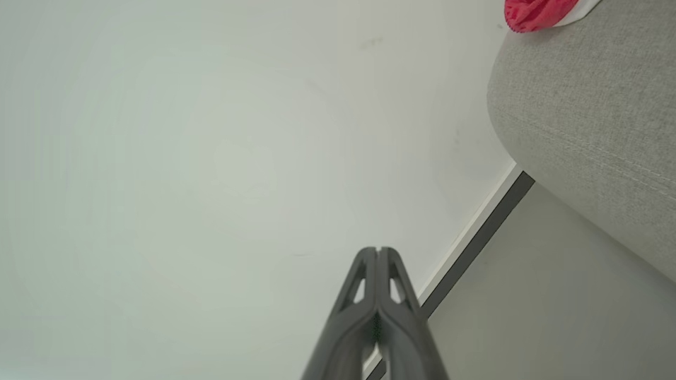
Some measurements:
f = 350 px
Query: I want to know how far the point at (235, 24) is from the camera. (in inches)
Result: 22.9 inches
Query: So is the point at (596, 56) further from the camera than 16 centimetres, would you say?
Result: Yes
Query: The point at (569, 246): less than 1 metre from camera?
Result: Yes
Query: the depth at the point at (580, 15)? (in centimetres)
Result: 24.4 centimetres
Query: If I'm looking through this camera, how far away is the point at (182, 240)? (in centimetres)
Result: 72.0 centimetres
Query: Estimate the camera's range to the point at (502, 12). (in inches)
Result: 22.8 inches
